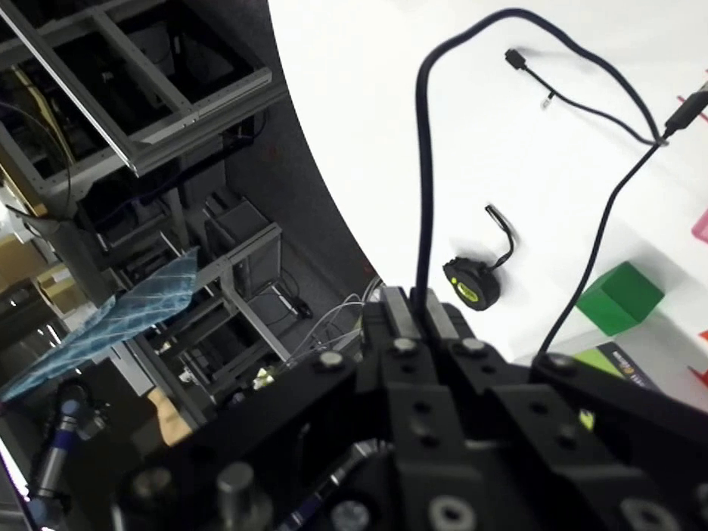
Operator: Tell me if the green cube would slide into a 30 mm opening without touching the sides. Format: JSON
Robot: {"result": false}
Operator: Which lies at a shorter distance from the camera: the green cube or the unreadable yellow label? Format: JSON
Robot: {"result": "green cube"}
